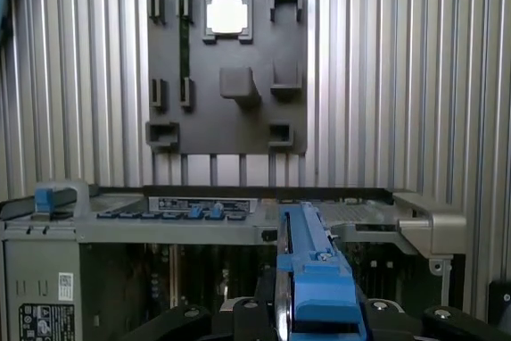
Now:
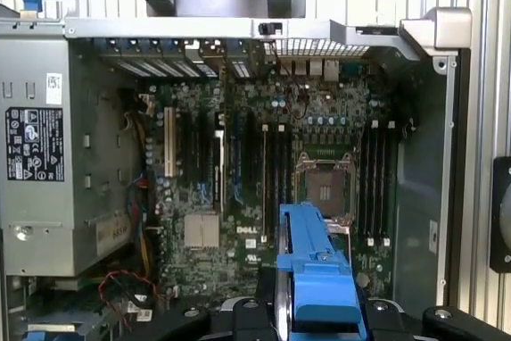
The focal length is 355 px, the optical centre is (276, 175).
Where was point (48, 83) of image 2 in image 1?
[60, 281]
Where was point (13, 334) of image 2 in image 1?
out of view
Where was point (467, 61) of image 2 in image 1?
[462, 262]
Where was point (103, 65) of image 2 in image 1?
hidden
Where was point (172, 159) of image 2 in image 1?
[177, 294]
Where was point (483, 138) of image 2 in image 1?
[479, 266]
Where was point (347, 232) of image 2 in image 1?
out of view
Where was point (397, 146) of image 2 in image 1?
[395, 279]
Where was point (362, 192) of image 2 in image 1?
hidden
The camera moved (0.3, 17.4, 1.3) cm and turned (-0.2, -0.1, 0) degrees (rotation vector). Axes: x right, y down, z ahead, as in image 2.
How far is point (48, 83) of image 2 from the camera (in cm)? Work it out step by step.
Match in image 1: (60, 281)
Lens distortion: small
Without the rotation = (60, 281) rotated by (0.2, 0.1, 0) degrees = (61, 280)
Parallax in y = 280 - 83 = 197 px
Pixels from centre = 280 - 175 = 105 px
Depth = (focal length · move down - pixels from centre · move ahead) / parallax = (355 · 17.4 - 105 · 1.3) / 197 = (6177 - 136.5) / 197 = 6040.5 / 197 = 30.7 cm
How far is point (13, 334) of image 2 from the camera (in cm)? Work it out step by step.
Match in image 1: out of view, so can't triangulate
Depth ≈ 33.3 cm
